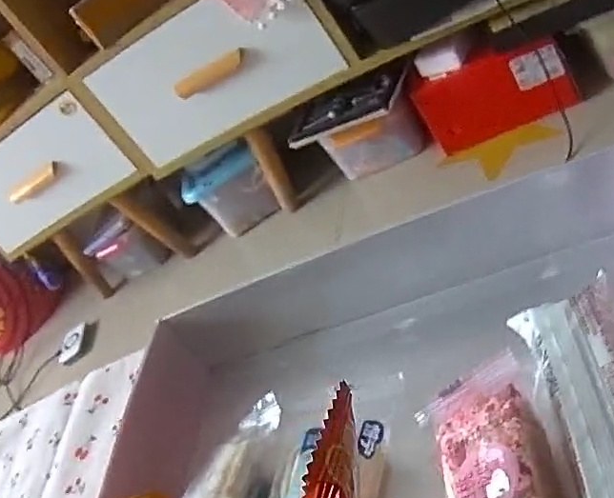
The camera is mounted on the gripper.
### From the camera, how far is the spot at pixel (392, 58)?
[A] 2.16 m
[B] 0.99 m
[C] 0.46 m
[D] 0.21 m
B

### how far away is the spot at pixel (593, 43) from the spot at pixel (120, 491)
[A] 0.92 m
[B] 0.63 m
A

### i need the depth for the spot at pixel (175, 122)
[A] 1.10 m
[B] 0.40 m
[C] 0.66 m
A

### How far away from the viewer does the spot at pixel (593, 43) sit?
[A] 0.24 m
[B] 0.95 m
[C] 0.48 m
B

